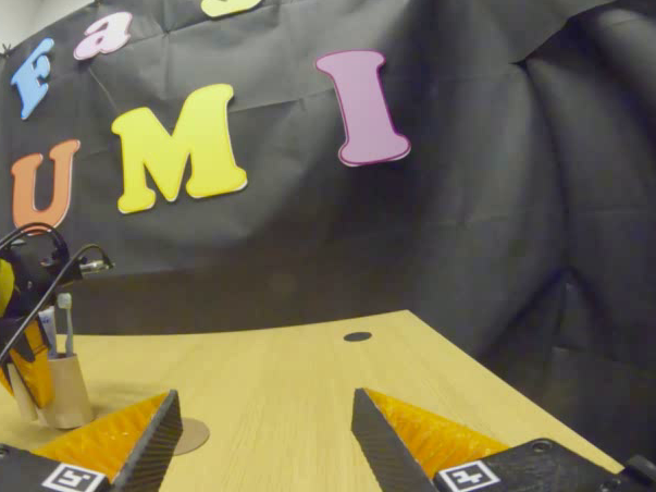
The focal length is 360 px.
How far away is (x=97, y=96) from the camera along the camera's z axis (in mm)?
805

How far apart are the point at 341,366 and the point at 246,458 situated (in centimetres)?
24.2

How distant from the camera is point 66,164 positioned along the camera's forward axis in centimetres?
80.3

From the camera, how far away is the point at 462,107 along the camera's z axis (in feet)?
2.21

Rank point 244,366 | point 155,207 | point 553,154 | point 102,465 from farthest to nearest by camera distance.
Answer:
1. point 155,207
2. point 553,154
3. point 244,366
4. point 102,465

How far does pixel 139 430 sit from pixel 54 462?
0.04 metres

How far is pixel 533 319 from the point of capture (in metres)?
0.67

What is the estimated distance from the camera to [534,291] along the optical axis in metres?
0.67

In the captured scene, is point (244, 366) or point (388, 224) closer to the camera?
point (244, 366)

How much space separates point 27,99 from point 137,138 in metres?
0.73

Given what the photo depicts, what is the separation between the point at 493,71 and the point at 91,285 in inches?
46.60

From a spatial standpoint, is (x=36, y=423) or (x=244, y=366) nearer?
(x=36, y=423)

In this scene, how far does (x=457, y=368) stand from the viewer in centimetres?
41.7

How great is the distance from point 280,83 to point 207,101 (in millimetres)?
191

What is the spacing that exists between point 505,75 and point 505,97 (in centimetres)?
7.1

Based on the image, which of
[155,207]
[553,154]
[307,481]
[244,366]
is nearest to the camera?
[307,481]

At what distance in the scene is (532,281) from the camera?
2.185 feet

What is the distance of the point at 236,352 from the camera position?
23.76 inches

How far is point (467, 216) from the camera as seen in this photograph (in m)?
0.69

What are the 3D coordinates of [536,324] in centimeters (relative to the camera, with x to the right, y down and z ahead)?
(48.4, 19.8, 67.0)

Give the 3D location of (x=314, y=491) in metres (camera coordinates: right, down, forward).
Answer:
(0.002, 0.223, 0.215)

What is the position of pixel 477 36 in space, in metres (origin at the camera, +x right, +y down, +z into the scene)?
(0.405, -0.577, 0.661)

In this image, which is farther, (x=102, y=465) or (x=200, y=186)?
(x=200, y=186)
